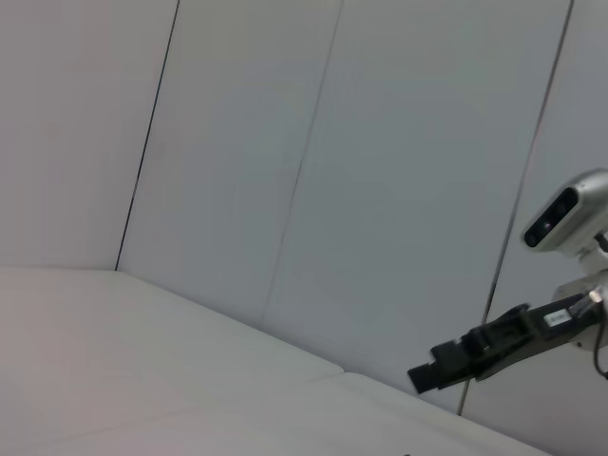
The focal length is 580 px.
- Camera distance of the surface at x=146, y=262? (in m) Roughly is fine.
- Its depth is about 1.18 m.
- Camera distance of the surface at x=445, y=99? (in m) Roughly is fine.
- Its depth is about 0.89 m.
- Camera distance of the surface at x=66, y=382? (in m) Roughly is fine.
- Its depth is about 0.61 m.
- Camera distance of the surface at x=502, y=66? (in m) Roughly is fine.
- Its depth is about 0.85 m.
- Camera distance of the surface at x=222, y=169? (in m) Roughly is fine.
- Its depth is about 1.10 m.
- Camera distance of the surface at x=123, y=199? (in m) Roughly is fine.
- Its depth is about 1.18 m.
